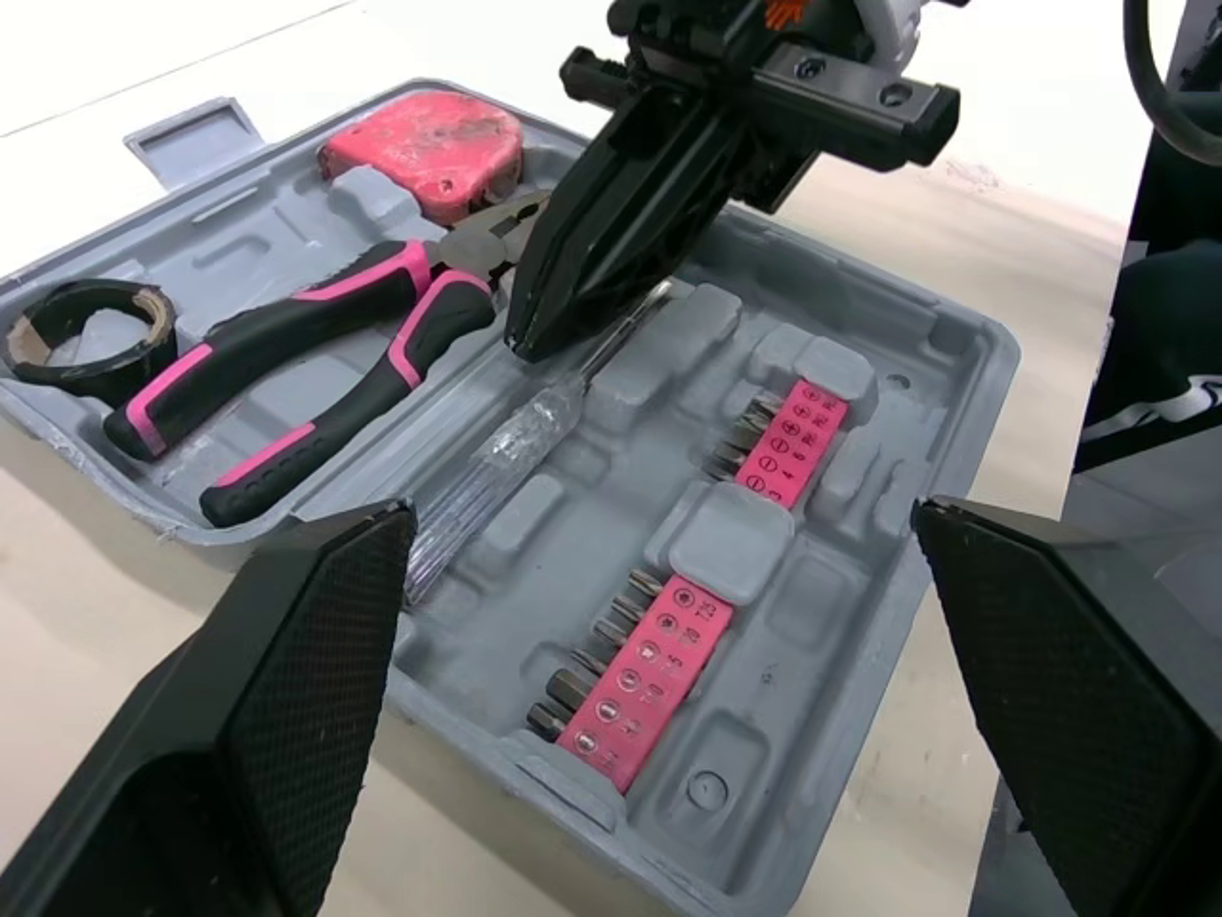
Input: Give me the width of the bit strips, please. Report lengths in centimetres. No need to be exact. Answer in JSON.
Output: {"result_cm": 2}
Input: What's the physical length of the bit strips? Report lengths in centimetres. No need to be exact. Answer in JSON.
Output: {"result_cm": 5}
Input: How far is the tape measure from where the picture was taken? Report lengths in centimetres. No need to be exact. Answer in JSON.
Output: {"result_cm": 27}
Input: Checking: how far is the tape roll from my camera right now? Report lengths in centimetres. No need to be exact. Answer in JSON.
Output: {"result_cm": 22}
